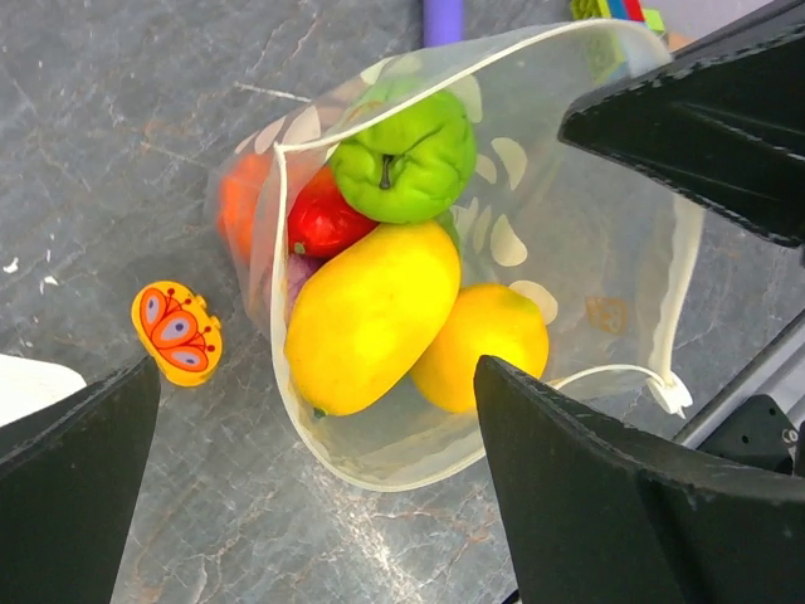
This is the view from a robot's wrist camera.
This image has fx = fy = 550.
**Question:** Where in the image do you see the green pepper, and how far from the camera (in cm)? Format: JSON
**Answer:** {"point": [404, 156], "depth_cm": 24}

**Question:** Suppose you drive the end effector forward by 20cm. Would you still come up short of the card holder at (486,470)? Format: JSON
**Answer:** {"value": null}

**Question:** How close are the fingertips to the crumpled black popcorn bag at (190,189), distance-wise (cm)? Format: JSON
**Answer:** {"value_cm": null}

**Question:** Camera distance of the yellow mango at (367,316) (cm)? Format: JSON
**Answer:** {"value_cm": 24}

